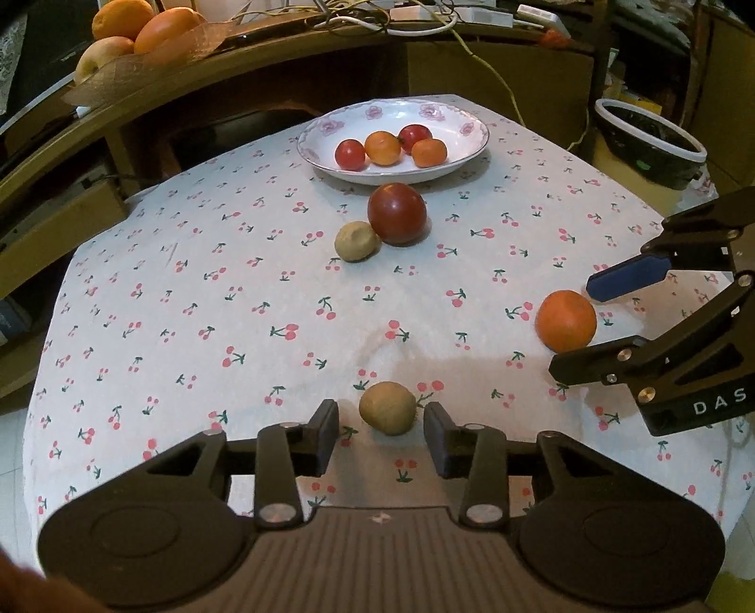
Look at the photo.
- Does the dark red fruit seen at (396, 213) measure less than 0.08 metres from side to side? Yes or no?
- Yes.
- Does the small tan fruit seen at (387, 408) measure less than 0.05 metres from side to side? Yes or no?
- Yes.
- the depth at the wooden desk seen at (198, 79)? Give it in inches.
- I'd say 11.0 inches.
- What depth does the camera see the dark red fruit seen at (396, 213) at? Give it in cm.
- Estimated at 22.1 centimetres.
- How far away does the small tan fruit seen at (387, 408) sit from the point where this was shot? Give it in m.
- Maybe 0.144 metres.
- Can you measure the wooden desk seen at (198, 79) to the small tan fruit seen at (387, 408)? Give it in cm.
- approx 39.5 centimetres
